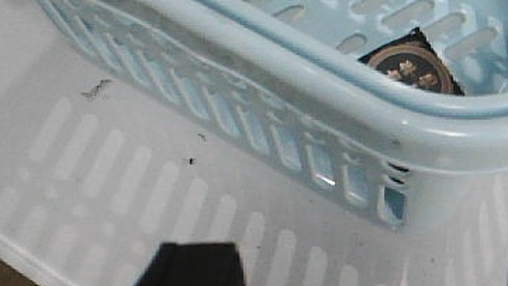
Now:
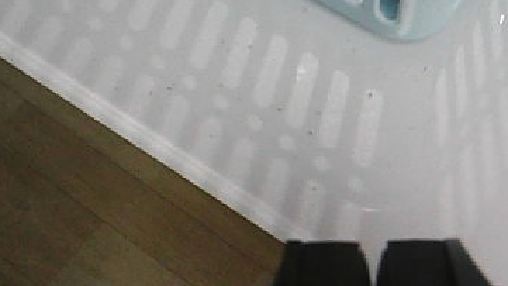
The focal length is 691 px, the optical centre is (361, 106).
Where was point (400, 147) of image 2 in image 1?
out of view
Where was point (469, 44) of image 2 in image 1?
[475, 229]
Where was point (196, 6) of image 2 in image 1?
[205, 204]
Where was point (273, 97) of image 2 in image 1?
out of view
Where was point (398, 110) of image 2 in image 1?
out of view
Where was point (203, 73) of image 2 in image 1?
hidden
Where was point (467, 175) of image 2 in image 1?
out of view
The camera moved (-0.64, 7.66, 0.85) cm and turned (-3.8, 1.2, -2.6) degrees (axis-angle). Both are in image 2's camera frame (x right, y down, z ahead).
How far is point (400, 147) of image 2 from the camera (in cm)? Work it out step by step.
Same point in image 1: out of view, so can't triangulate
Depth by eye ~ 34.3 cm
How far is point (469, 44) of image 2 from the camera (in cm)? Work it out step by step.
Same point in image 1: (475, 229)
Lens distortion: small
Corrected for the turn = (475, 229) rotated by (3.8, -1.2, 2.6) degrees = (455, 187)
Parallax in y = 187 - 44 = 143 px
Pixels from centre = 187 - 106 = 81 px
Depth = (focal length * move down - pixels from centre * move ahead) / parallax = (691 * 7.66 - 81 * 0.85) / 143 = (5293.06 - 68.85) / 143 = 5224.21 / 143 = 36.5 cm
